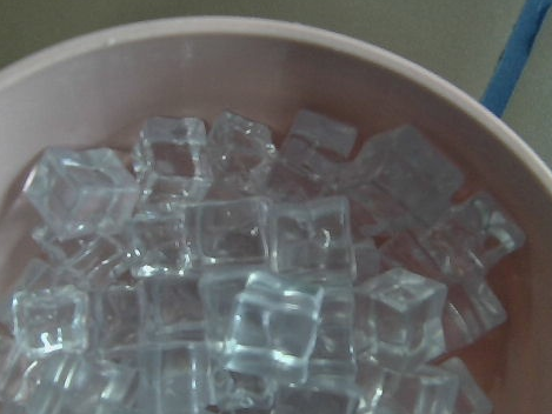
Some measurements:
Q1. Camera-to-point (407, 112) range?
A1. about 5.4 inches

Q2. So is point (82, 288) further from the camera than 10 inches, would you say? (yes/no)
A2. no

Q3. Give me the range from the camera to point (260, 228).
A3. about 6.5 inches

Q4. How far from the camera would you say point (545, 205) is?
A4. about 5.0 inches

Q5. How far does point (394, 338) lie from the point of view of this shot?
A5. about 6.4 inches

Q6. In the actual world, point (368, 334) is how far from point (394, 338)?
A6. about 0.3 inches

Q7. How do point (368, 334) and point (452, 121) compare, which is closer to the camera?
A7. point (452, 121)

